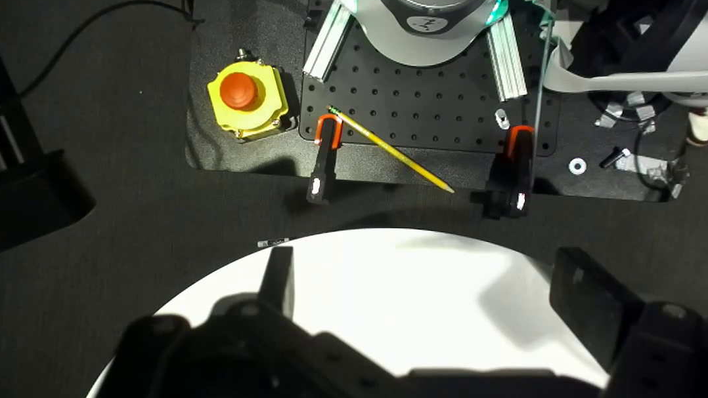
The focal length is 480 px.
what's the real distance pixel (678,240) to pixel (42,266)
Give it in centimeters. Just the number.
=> 183.9
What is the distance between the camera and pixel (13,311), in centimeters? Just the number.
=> 147.9
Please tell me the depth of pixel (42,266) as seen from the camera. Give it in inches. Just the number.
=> 57.9
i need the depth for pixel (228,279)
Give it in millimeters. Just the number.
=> 669
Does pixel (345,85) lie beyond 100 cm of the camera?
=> no
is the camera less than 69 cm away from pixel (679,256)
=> no
